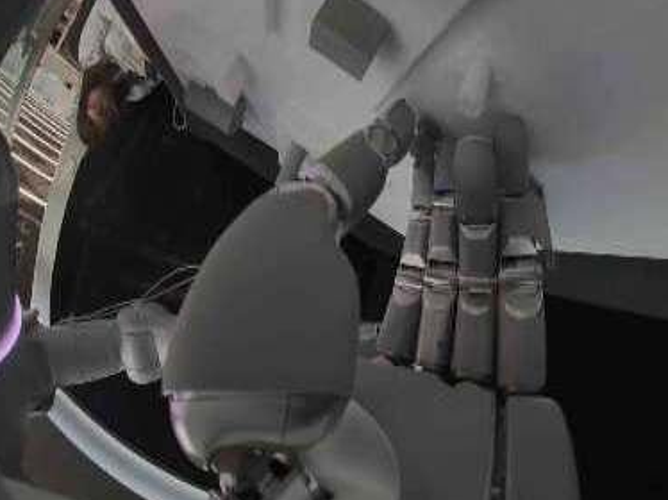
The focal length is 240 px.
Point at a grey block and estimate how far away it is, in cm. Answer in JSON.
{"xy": [345, 31], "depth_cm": 6.6}
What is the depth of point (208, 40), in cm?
12.8
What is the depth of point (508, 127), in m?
0.085
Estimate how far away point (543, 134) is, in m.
0.082
